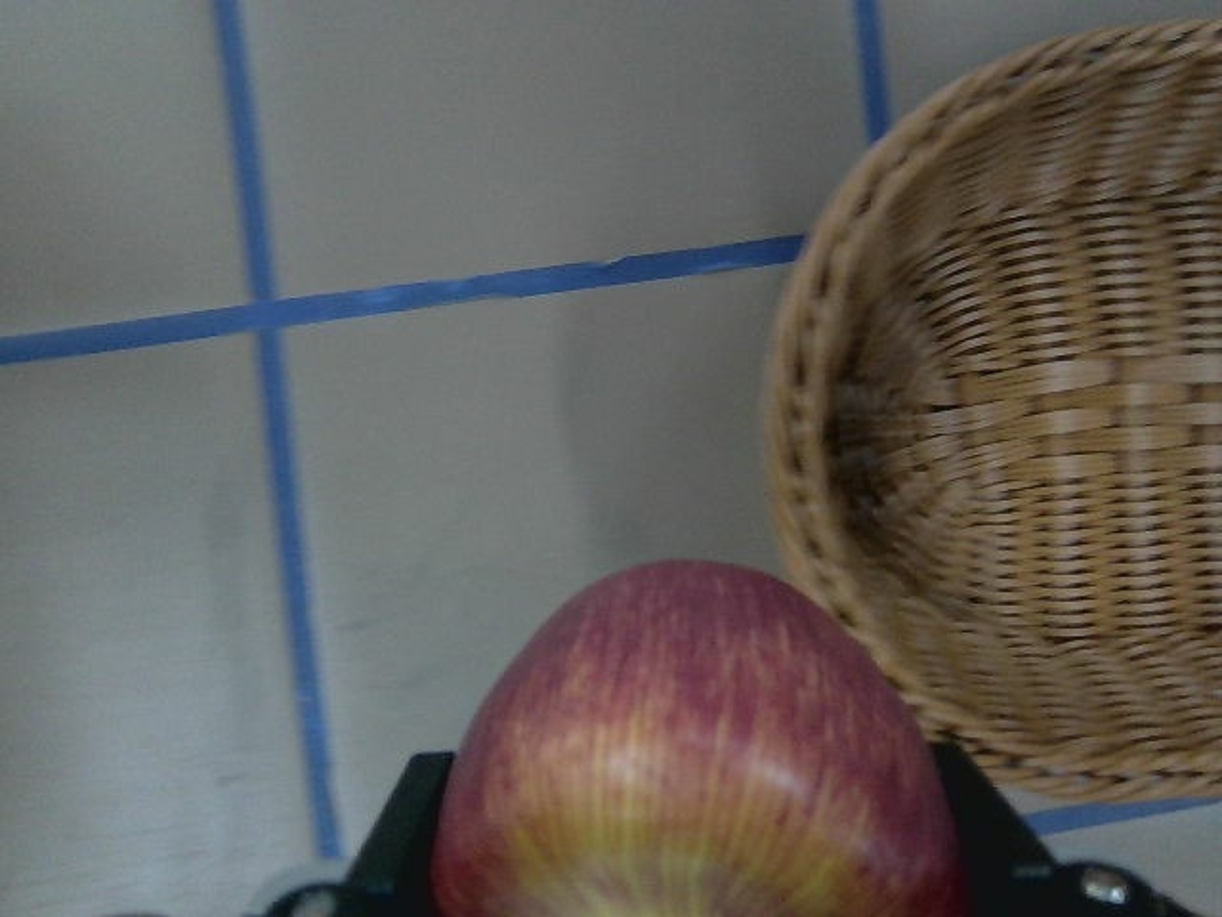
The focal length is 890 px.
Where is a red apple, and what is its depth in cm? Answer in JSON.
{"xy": [690, 749], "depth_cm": 11.2}
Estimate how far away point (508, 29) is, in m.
0.33
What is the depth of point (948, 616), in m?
0.33
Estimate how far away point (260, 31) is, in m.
0.32
